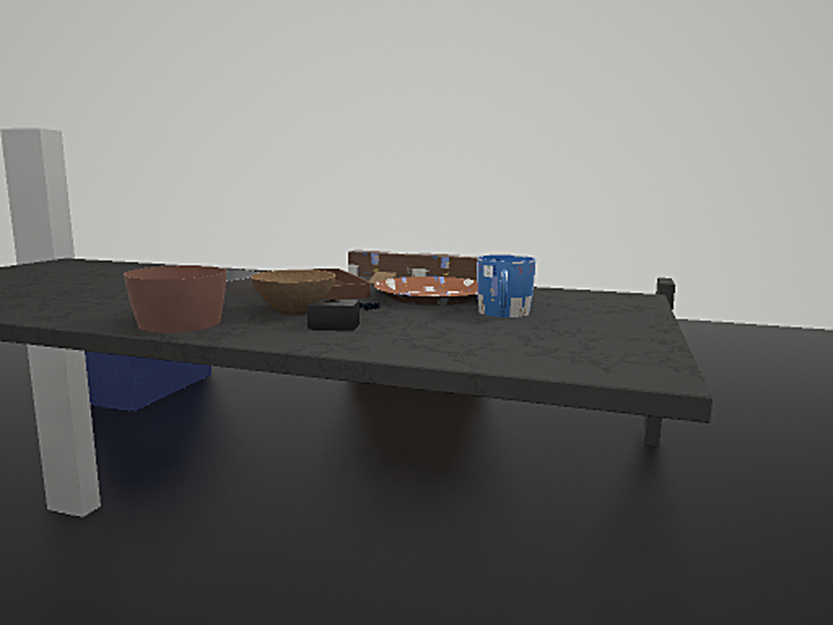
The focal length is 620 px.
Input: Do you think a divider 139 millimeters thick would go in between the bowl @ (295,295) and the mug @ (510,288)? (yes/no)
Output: Yes.
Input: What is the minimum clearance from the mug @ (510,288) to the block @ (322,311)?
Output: Approximately 215 millimeters.
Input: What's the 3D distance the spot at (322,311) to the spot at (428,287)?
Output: Approximately 395 millimeters.
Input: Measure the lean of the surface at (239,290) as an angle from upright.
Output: Approximately 0°.
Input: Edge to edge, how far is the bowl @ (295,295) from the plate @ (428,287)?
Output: Approximately 101 millimeters.
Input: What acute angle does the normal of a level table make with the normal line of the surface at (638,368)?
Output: Approximately 0°.
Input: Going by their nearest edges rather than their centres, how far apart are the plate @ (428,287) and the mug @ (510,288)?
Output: Approximately 15 millimeters.
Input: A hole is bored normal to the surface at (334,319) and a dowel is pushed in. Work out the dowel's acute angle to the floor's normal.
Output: Approximately 90°.
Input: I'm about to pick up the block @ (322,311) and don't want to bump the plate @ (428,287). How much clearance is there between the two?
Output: Approximately 148 millimeters.
